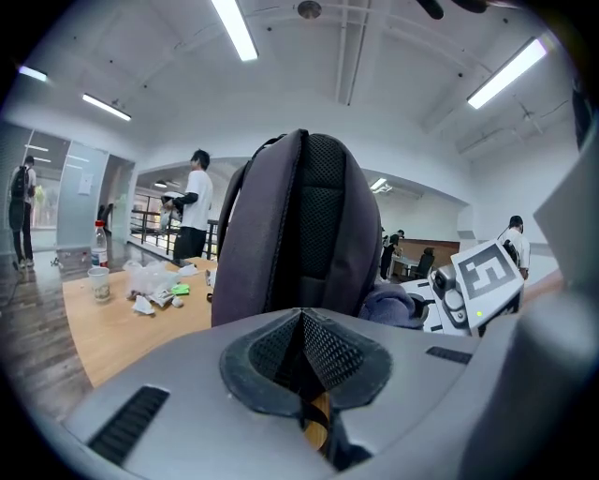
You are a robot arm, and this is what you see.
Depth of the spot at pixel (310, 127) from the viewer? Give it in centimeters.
Approx. 203.3 centimeters.
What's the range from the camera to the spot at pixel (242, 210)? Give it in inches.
Approx. 5.6 inches.
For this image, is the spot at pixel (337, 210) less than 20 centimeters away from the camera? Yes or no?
Yes.
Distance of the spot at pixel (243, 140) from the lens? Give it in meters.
Approx. 2.163 meters.
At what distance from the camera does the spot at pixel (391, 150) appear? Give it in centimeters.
Approx. 188.9 centimeters.
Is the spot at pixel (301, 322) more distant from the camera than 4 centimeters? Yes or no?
Yes.
